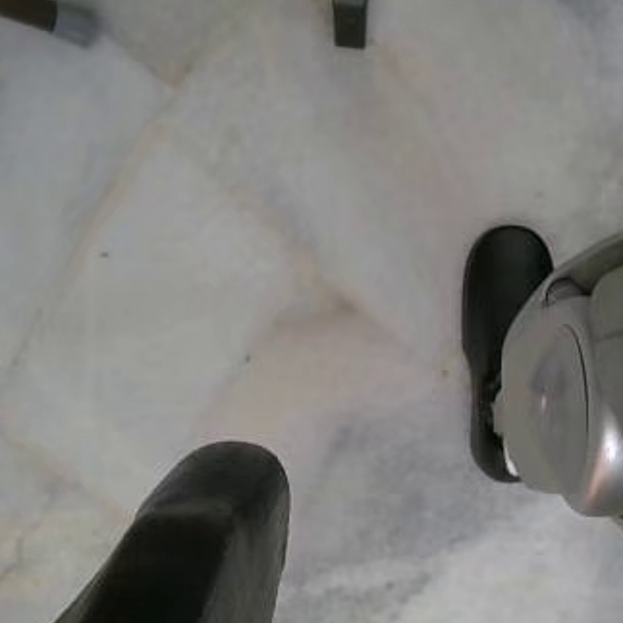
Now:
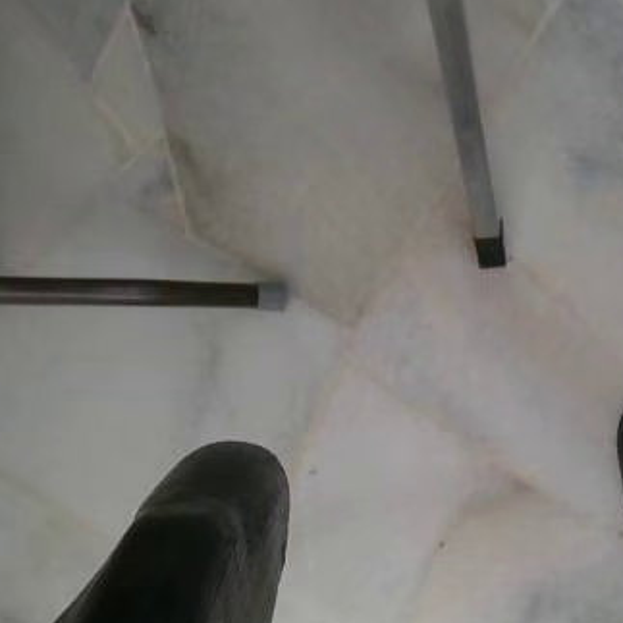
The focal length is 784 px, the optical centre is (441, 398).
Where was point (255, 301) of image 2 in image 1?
[52, 24]
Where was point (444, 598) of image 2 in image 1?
[242, 420]
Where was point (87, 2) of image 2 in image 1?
out of view
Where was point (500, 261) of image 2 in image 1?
[359, 41]
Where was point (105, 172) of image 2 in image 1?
out of view
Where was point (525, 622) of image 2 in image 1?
[329, 455]
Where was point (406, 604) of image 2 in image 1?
[196, 422]
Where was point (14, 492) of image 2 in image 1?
out of view
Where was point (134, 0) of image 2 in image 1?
out of view
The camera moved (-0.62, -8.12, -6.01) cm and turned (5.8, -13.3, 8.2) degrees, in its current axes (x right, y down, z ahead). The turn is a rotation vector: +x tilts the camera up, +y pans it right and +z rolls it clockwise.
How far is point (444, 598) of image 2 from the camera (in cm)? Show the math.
Same point in image 1: (242, 420)
Lens distortion: small
Without the rotation = (242, 420) rotated by (-5.8, 13.3, -8.2) degrees = (437, 513)
Parallax in y = 513 - 598 = -85 px
Pixels from centre = 513 - 398 = 115 px
Depth = (focal length × move down - pixels from centre × move ahead) / parallax = (784 × (-8.12) - 115 × (-6.01)) / (-85) = (-6366.08 - (-691.15)) / (-85) = -5674.93 / (-85) = 66.8 cm
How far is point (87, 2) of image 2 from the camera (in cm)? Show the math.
Same point in image 1: out of view, so can't triangulate
Estimated depth ≈ 65.6 cm
